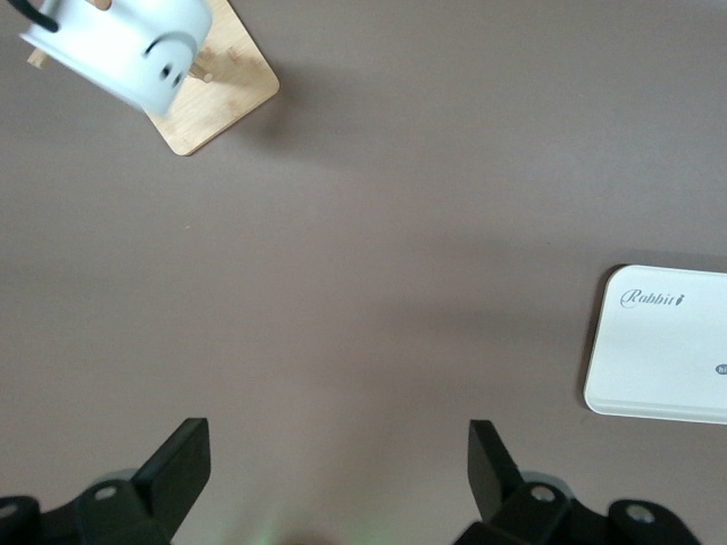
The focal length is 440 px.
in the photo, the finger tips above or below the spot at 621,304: below
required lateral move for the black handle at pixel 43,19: left
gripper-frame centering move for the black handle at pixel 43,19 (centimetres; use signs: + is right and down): (-18.2, -20.6)
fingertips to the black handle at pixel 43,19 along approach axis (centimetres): 11.5
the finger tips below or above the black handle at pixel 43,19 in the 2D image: below
